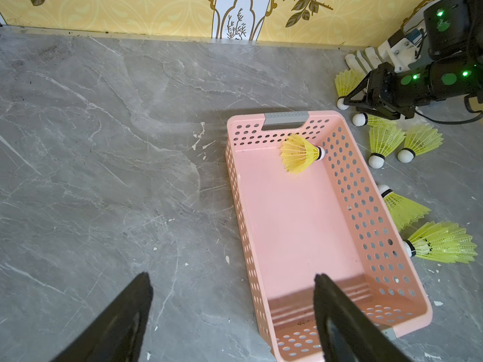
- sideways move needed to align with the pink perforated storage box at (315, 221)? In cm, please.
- My estimate is 14.9 centimetres to the right.
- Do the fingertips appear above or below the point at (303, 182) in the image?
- In the image, the fingertips are below the point at (303, 182).
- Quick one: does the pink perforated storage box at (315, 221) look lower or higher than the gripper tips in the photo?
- The pink perforated storage box at (315, 221) is higher in the photo.
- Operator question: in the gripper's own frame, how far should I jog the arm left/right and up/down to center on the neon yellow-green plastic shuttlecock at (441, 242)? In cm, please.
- Move the gripper 34.1 centimetres to the right and 17.8 centimetres down.
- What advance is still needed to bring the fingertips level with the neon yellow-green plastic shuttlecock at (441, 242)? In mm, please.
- 195 millimetres forward.
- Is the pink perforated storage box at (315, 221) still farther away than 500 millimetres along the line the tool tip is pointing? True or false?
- false
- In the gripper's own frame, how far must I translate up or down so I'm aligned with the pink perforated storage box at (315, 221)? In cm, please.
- The TCP, moving up or down in the gripper's frame to center on the pink perforated storage box at (315, 221), needs to go 16.7 centimetres down.
